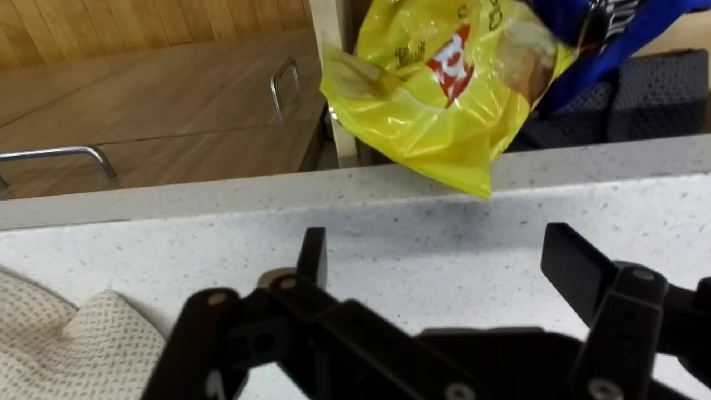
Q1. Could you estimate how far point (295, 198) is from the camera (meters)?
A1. 0.20 m

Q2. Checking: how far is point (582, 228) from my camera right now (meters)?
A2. 0.18 m

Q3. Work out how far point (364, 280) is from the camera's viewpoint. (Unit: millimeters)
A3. 208 mm

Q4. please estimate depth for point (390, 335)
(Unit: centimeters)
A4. 9 cm

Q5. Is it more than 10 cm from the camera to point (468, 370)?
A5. nope

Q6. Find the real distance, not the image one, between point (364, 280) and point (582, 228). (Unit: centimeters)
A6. 10 cm

